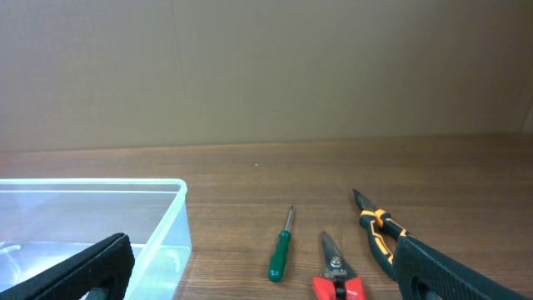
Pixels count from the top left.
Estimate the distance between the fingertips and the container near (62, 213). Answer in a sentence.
The container is located 37.3 cm from the end effector's fingertips.

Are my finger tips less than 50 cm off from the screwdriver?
Yep.

